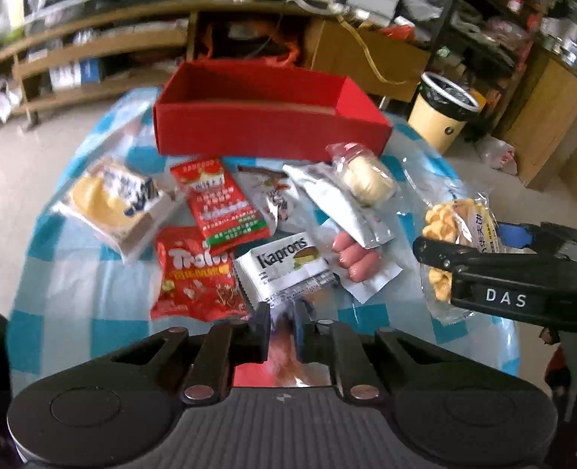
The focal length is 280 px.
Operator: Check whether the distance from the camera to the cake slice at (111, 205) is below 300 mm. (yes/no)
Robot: Yes
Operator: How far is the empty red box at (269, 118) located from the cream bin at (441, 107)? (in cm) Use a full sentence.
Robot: The empty red box at (269, 118) and the cream bin at (441, 107) sit about 84.5 cm from each other.
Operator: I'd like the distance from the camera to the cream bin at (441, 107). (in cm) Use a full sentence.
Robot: Along the camera's viewing axis, the cream bin at (441, 107) is 82.0 cm out.
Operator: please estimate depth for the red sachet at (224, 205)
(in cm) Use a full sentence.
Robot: The z-distance from the camera to the red sachet at (224, 205) is 26.8 cm.
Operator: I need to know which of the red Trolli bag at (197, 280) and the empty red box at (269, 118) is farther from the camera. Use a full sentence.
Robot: Between the red Trolli bag at (197, 280) and the empty red box at (269, 118), the one lying at greater depth is the empty red box.
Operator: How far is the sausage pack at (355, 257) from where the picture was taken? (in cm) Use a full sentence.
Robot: The distance from the camera to the sausage pack at (355, 257) is 26.1 cm.
